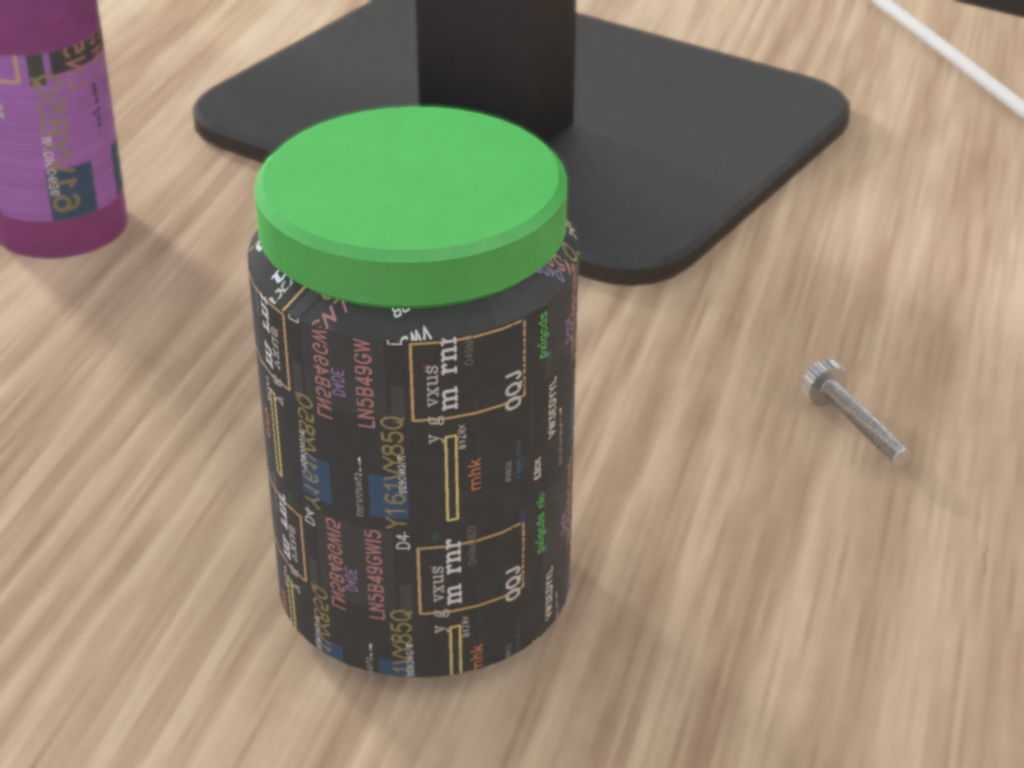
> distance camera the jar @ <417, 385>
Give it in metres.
Approx. 0.403 metres.
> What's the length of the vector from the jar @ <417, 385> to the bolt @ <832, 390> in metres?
Approx. 0.190 metres.
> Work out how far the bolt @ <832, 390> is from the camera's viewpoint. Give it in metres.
Approx. 0.551 metres.
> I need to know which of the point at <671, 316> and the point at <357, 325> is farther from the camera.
The point at <671, 316>.
